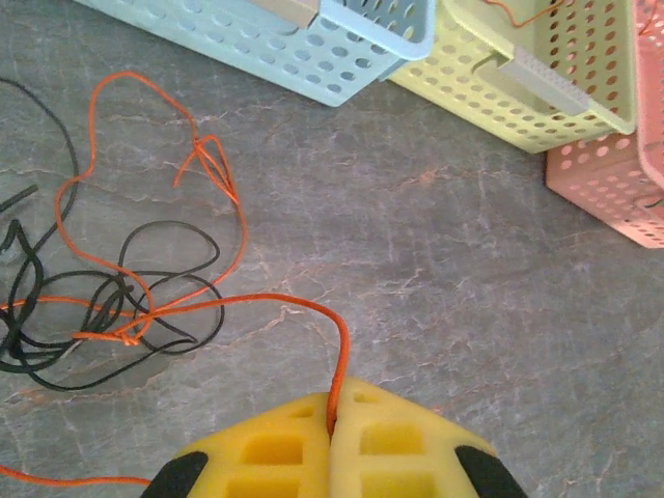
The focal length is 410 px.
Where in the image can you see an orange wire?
(241, 222)

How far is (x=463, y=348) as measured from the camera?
11.82 inches

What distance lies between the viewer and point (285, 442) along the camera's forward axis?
0.224 ft

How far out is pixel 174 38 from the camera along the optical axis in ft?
0.719

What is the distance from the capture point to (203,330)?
0.696 ft

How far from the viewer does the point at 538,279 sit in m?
0.358

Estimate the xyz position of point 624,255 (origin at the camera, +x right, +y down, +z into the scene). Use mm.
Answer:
(322, 6, 439)

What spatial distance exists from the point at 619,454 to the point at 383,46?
42.2 cm

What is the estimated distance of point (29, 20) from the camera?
19.4 cm

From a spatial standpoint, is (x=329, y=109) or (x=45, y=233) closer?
(x=45, y=233)

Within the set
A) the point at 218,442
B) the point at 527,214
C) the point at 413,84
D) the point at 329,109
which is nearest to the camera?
the point at 218,442

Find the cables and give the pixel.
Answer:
[125,301]

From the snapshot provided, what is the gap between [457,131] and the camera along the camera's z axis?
334mm

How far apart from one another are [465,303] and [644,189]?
0.616 ft

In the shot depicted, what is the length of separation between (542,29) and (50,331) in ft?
1.569

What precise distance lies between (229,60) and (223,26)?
0.097 feet

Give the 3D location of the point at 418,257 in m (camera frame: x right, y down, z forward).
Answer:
(0.066, 0.006, 0.292)

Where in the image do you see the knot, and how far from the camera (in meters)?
(125,335), 0.193 meters

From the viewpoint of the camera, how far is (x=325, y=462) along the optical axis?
0.199 ft

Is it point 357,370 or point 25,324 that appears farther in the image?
point 357,370
